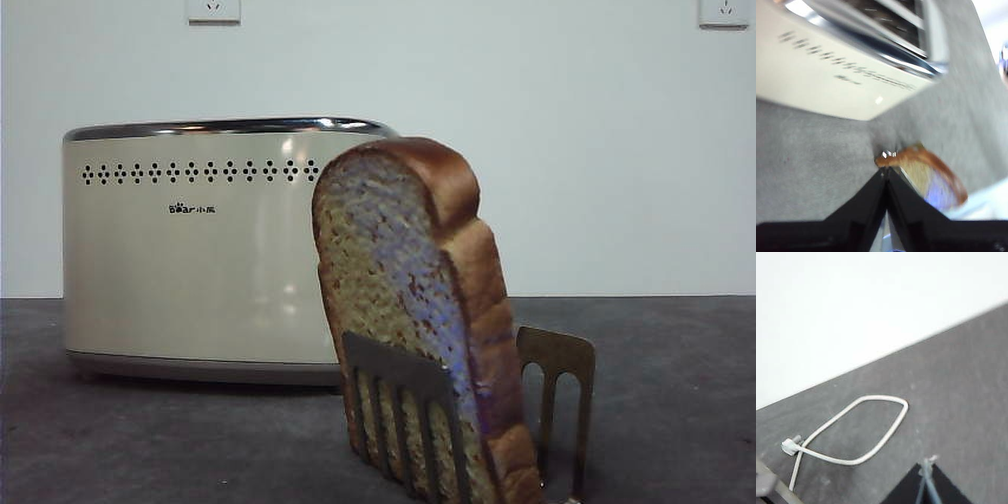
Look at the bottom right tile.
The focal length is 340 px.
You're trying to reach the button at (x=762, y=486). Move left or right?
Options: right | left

left

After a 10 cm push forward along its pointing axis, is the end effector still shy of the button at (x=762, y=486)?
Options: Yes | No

Yes

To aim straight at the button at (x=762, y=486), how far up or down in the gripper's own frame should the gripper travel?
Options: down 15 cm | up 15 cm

down 15 cm

